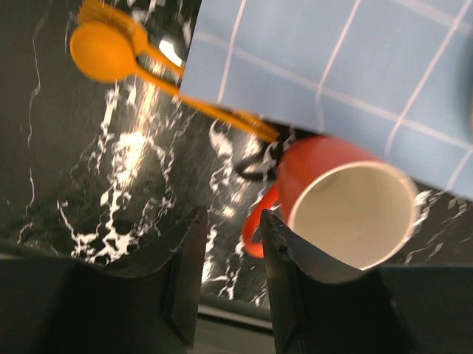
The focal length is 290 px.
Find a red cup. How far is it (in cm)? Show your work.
Location: (349, 203)
Edge pixels: (267, 193), (417, 211)
Span in pixels = √((417 - 267)² + (211 - 193)²) = 151 px
Actual span ≈ 11.2 cm
Depth = focal length · actual span / span in pixels = 290 · 11.2 / 151 = 21.5 cm
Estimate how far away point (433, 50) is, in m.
0.24
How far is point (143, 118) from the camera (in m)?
0.25
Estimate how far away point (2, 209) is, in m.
0.28
